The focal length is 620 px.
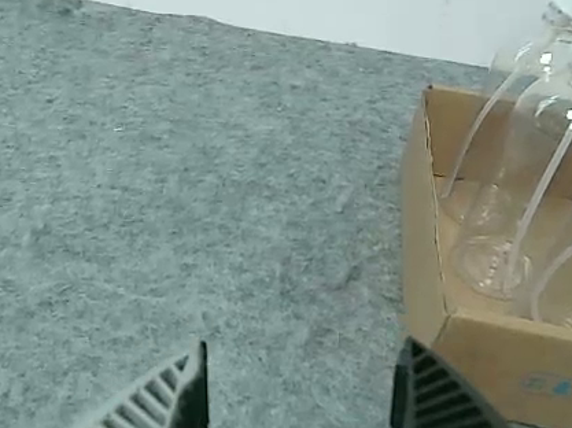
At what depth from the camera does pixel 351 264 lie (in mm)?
258

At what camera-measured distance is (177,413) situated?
10.3cm

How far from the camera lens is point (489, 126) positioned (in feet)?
0.930

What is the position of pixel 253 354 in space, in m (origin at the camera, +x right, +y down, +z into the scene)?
(-0.012, 0.052, 0.226)

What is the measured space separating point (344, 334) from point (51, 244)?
0.405ft

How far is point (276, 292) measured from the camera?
0.806ft

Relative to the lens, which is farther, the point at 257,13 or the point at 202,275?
the point at 257,13

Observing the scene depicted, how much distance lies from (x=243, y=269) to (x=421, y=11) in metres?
0.278

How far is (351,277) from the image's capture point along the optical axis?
254 mm

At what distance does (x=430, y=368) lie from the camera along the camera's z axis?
122 millimetres

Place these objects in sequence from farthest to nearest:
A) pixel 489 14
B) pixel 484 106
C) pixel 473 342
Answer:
1. pixel 489 14
2. pixel 484 106
3. pixel 473 342

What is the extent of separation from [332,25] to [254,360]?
29.7 cm

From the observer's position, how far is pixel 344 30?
1.490 feet

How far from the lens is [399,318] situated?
247 millimetres

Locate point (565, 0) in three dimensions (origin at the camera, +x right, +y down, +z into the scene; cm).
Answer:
(10.4, -7.9, 24.1)

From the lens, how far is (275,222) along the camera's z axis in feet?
0.889

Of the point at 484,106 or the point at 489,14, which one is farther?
the point at 489,14

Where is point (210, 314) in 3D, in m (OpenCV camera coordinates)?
(-0.029, 0.039, 0.235)

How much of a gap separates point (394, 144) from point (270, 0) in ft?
0.557

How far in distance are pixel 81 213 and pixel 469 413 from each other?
20.3cm

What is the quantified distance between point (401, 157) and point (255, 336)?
0.137 m

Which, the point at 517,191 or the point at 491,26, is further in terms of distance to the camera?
the point at 491,26

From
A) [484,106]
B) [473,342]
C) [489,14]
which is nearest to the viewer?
[473,342]
